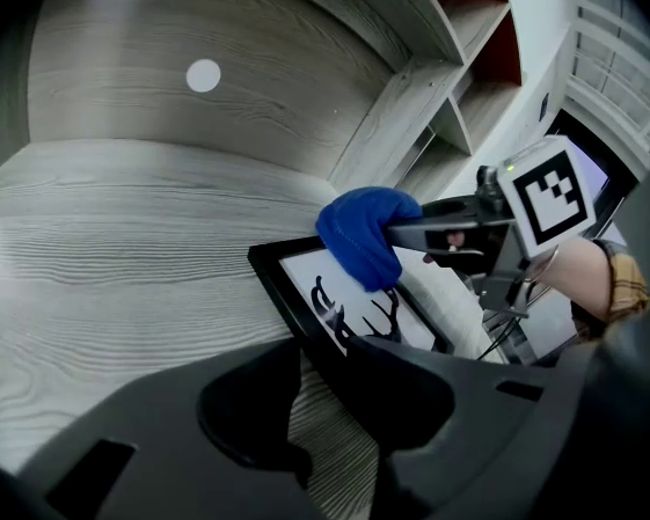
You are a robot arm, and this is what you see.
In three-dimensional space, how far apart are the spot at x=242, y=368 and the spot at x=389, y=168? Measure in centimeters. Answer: 32.7
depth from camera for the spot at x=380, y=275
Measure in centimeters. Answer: 16.0
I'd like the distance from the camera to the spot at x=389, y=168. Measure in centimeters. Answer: 27.2
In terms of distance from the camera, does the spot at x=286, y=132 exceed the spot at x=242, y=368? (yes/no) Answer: yes
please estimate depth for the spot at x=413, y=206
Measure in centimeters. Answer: 16.4
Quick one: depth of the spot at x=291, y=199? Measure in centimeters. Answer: 24.3
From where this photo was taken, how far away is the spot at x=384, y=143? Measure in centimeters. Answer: 27.4
